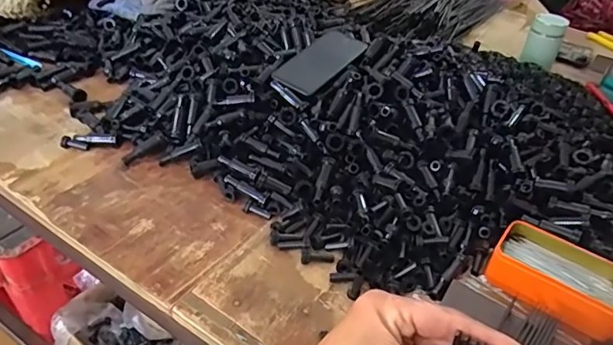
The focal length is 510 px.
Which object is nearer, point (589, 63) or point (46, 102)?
point (46, 102)

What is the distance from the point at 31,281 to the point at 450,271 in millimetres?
788

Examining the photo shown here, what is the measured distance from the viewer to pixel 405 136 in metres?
0.705

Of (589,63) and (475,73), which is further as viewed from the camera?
(589,63)

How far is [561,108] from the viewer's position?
31.63 inches

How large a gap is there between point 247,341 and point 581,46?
979 mm

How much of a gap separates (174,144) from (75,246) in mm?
195

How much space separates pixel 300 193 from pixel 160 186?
0.618ft

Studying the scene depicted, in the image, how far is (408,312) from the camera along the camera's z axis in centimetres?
28.7

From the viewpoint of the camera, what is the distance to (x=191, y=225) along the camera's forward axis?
62.1cm

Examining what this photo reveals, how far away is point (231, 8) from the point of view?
977 mm

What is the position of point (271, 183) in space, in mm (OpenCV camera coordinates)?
(-45, 14, 645)

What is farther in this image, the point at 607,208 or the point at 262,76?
the point at 262,76

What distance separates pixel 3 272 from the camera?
927 millimetres

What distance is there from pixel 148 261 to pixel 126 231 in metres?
0.059

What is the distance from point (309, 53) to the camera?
0.772 metres

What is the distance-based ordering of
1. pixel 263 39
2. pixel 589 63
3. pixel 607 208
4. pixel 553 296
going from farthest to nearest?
pixel 589 63, pixel 263 39, pixel 607 208, pixel 553 296

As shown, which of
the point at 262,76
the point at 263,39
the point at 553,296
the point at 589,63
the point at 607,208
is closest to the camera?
the point at 553,296

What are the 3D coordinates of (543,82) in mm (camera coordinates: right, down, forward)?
(391, -149, 835)

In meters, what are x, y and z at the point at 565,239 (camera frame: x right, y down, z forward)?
(0.299, 0.077, 0.585)

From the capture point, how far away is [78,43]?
0.914 meters

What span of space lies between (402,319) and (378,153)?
1.340 feet

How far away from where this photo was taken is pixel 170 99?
2.477 ft
